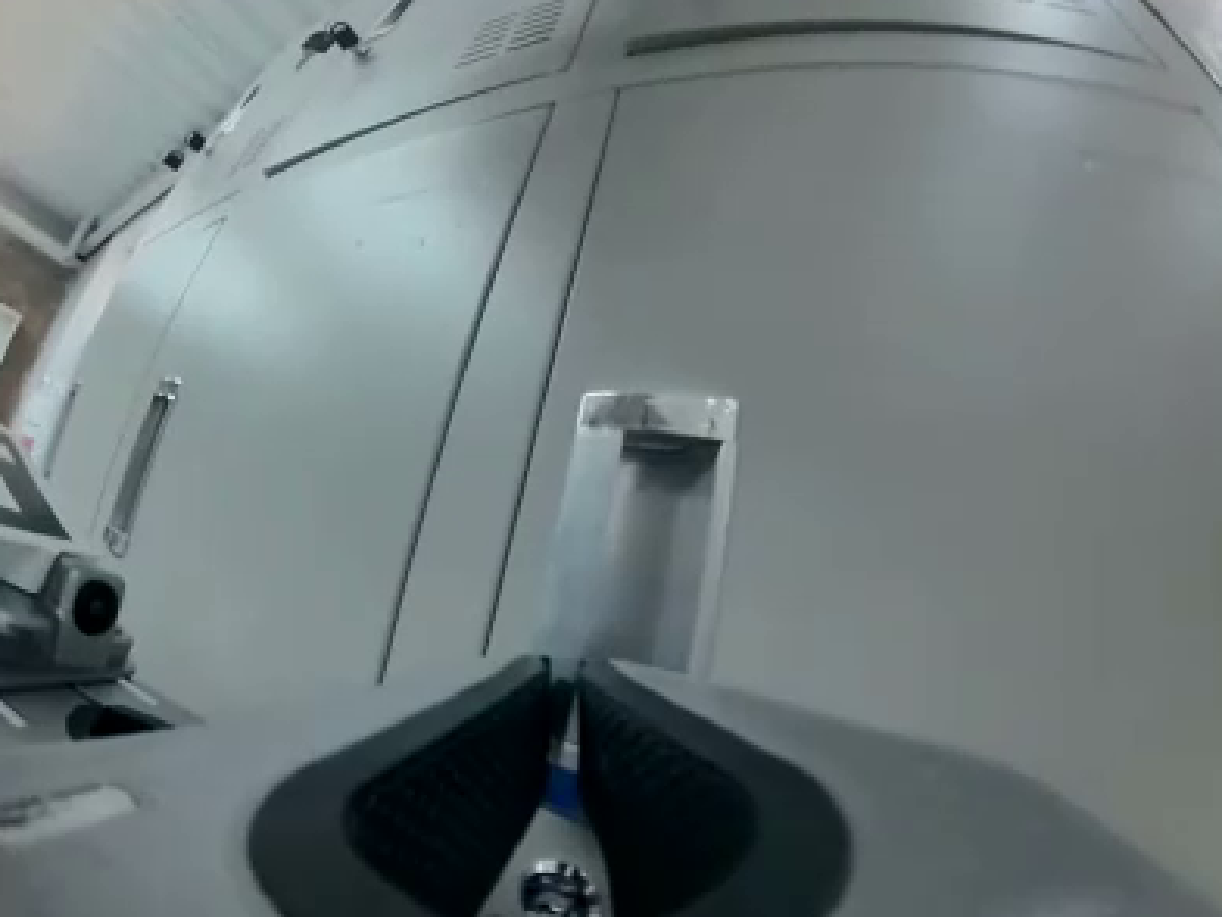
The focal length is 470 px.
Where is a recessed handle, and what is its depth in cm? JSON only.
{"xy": [656, 509], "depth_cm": 10.9}
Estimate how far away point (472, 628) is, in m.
0.12
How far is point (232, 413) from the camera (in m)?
0.20
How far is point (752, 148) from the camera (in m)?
0.14
